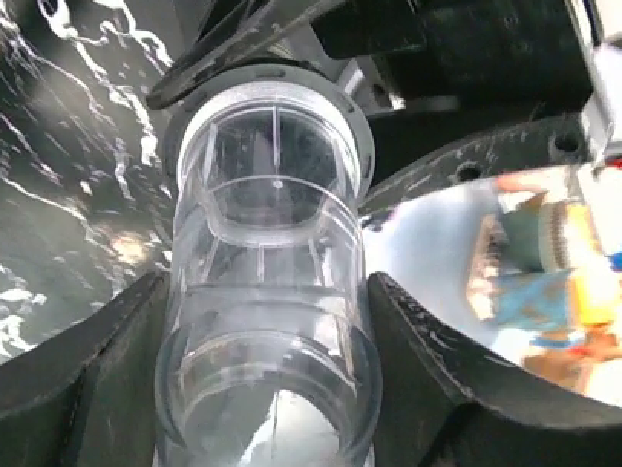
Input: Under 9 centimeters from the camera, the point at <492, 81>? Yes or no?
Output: No.
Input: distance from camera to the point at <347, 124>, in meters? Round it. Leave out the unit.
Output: 0.17
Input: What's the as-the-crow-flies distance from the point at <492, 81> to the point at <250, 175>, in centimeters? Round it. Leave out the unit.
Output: 9
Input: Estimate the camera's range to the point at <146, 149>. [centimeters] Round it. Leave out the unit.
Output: 42
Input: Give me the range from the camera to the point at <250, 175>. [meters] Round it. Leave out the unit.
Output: 0.14
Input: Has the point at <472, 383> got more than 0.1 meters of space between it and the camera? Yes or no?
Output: No.
